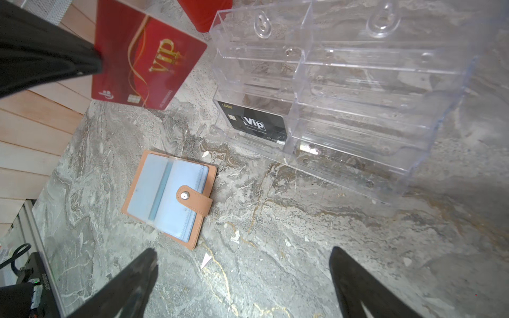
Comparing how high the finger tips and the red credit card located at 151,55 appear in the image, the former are lower.
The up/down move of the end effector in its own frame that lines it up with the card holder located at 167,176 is 2.3 inches down.
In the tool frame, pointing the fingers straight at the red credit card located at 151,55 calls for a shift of 2.4 inches left and 3.6 inches up.
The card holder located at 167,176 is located 8.5 inches from the end effector's fingertips.
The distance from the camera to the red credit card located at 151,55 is 4.4 inches.
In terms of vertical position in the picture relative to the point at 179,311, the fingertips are further up.
